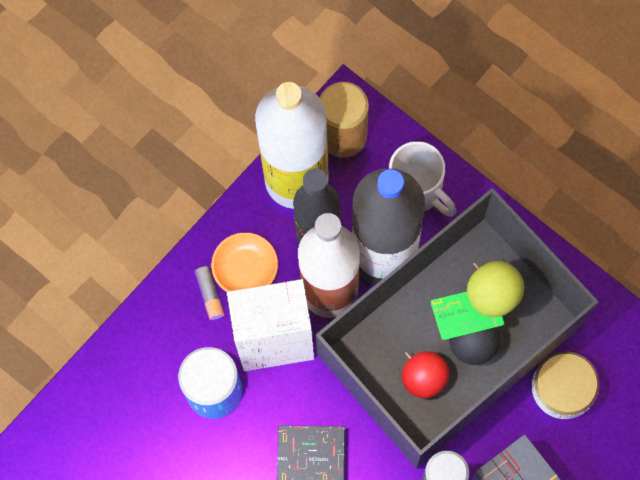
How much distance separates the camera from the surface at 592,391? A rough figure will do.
2.0 meters
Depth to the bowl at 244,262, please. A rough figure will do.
2.1 meters
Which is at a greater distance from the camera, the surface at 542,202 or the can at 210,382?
The surface at 542,202
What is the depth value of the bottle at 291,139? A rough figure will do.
1.9 meters
